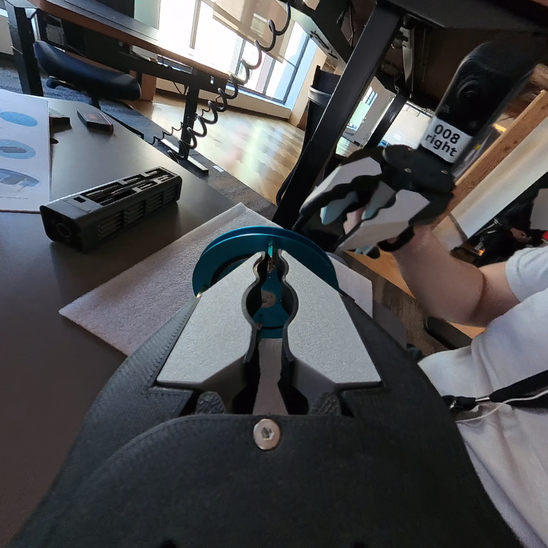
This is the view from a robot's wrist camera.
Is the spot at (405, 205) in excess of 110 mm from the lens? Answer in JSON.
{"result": true}
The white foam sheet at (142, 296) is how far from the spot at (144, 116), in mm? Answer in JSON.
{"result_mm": 3133}
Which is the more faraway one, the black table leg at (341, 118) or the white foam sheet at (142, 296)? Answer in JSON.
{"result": "black table leg"}
